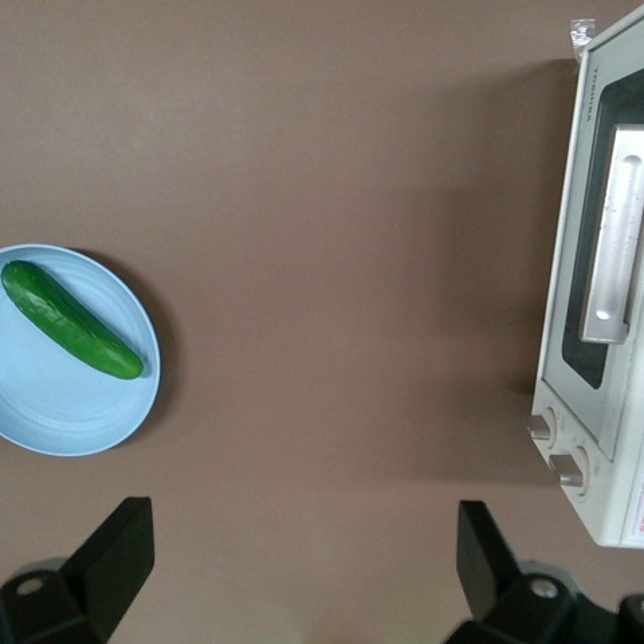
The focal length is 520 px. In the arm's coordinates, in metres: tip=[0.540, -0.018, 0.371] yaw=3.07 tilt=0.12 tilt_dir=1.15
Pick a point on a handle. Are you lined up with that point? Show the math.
Handle: at (635, 144)
Spot straight below the gripper: (354, 285)
Offset right in the picture ≈ 0.174 m
Offset up in the picture ≈ 0.115 m
Picture right, in the arm's axes = (cos(yaw), sin(yaw)) = (cos(3.07), sin(3.07)) = (-0.997, 0.072)
Picture up, in the arm's axes = (-sin(yaw), cos(yaw)) = (-0.072, -0.997)
Move = offset right × picture right + offset up × picture up = 0.174 × (-0.997, 0.072) + 0.115 × (-0.072, -0.997) = (-0.182, -0.102) m
Goal = tip + move = (0.540, -0.018) + (-0.182, -0.102) = (0.358, -0.120) m
Length of the move = √((-0.182)² + (-0.102)²) = 0.209 m
Lined up (within 0.02 m)? 0.209 ≥ 0.02, so no
